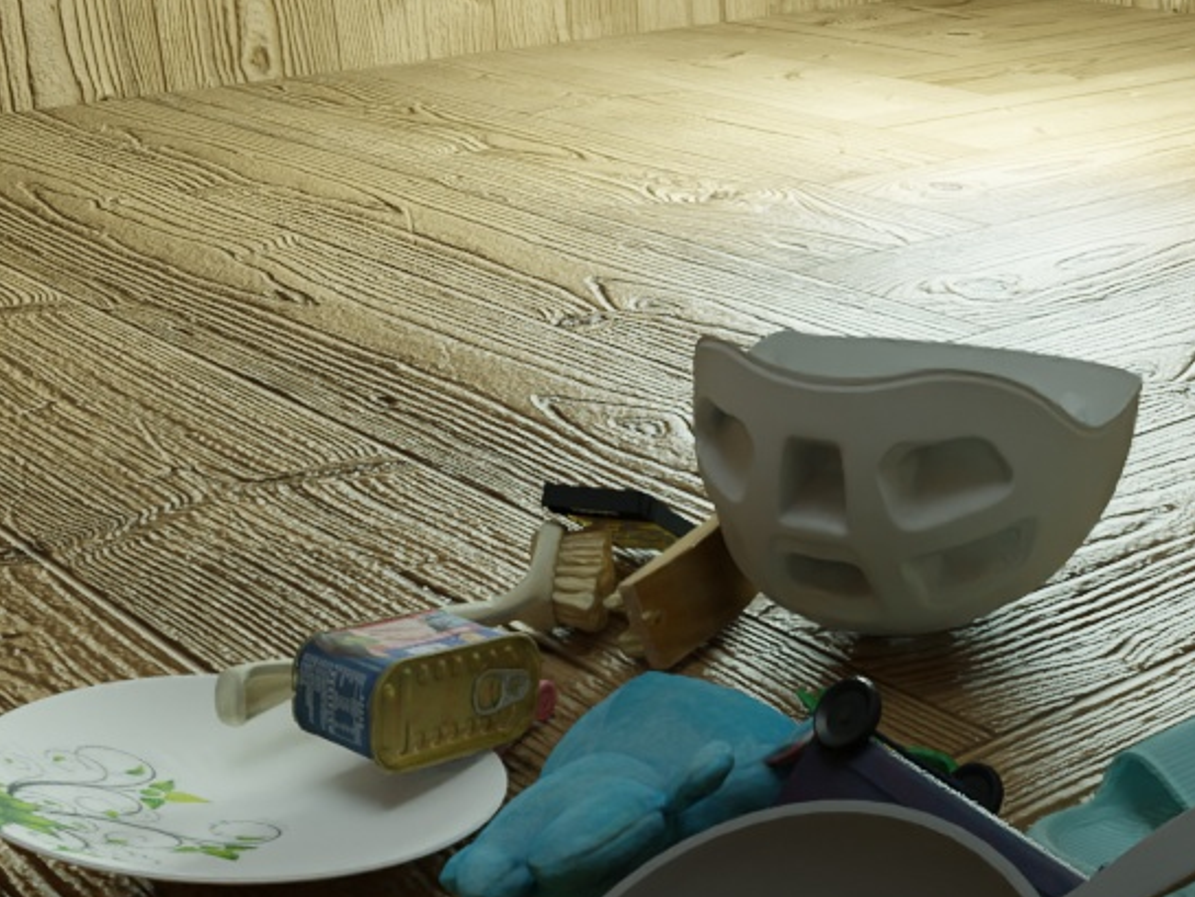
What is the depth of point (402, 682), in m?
0.89
